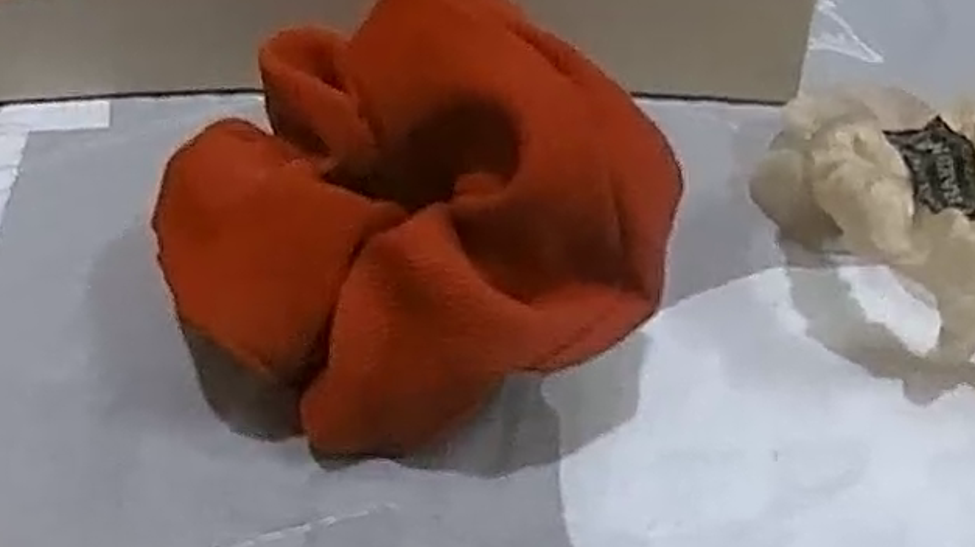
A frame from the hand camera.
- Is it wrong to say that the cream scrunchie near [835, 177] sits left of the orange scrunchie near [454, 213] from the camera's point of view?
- yes
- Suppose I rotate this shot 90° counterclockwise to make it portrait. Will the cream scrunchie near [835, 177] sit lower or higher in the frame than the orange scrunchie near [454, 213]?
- higher
